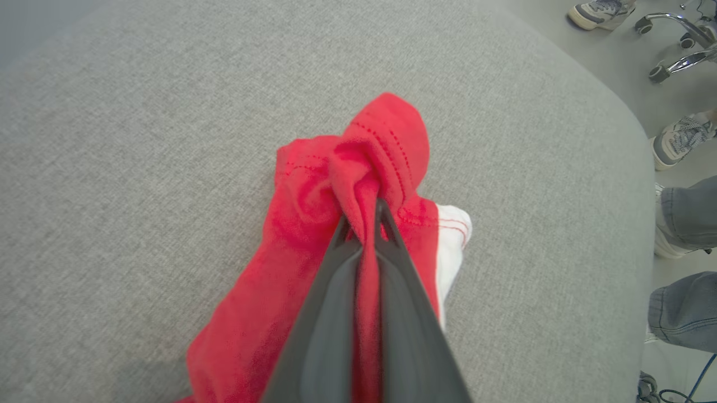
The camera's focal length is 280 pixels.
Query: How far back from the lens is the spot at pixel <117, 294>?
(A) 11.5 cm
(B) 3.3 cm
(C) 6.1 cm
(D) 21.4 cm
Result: A
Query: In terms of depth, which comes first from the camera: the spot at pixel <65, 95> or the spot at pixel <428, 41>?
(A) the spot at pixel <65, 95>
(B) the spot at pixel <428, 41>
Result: A
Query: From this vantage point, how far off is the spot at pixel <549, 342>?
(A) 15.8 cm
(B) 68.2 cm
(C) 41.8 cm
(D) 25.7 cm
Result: A
